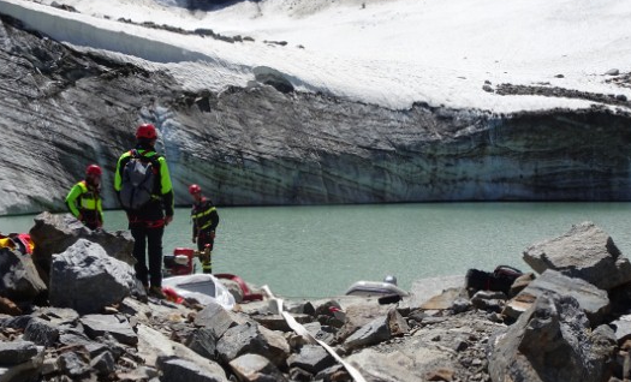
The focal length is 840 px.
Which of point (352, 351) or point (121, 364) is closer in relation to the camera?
point (121, 364)

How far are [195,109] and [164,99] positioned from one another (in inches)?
33.2

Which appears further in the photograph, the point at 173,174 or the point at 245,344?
the point at 173,174

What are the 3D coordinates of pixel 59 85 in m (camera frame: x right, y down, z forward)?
(-6.31, -2.59, 20.74)

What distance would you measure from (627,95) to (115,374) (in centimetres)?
2584

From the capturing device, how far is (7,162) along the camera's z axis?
1864cm

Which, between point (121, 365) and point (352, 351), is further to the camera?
point (352, 351)

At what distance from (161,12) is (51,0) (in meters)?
6.35

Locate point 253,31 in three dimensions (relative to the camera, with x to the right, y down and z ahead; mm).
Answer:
(-3280, -8357, 44157)

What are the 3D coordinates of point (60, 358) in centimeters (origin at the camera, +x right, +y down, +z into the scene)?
(-111, 73, 365)

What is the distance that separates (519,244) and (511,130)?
1098 cm

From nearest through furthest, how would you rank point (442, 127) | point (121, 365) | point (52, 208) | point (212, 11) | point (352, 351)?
point (121, 365)
point (352, 351)
point (52, 208)
point (442, 127)
point (212, 11)

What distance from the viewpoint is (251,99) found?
901 inches

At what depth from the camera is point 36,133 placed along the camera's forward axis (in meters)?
19.6

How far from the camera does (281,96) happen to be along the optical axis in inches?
917

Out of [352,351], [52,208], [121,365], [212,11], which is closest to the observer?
[121,365]

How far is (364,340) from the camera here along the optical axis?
5.36 metres

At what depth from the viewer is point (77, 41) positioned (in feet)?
71.9

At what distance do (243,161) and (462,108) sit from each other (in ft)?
22.4

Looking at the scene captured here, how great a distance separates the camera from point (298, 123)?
2277 cm

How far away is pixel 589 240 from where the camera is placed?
5.91 m

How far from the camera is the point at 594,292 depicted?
5.36 metres

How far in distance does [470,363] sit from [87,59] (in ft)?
60.8
